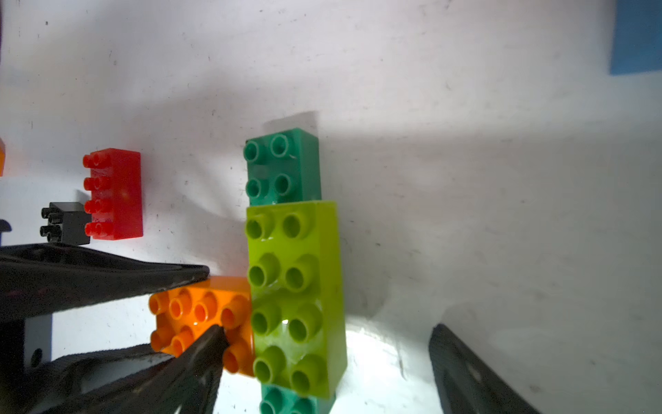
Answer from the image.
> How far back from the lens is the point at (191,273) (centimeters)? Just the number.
11.5
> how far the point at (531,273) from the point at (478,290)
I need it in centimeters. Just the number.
1.9
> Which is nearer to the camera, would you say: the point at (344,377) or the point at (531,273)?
point at (531,273)
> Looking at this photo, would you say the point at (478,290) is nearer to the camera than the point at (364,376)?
yes
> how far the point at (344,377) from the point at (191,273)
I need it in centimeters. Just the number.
9.1
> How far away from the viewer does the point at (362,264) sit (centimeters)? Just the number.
11.3
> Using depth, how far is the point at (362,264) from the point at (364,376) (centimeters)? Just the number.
5.2
